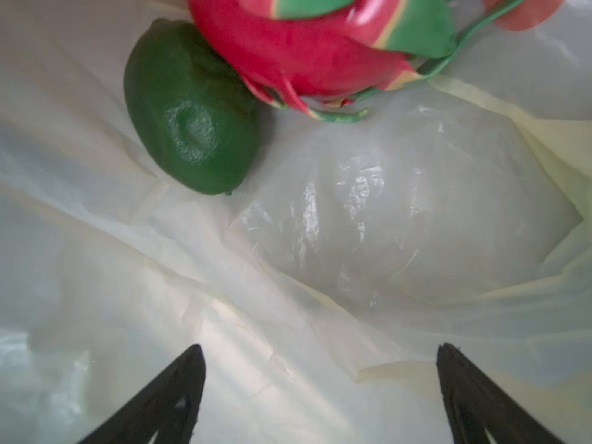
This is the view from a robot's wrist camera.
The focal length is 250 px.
<question>Give the straight-line distance between the green avocado at (192, 105) and the tool tip.</question>
<answer>12.7 cm.</answer>
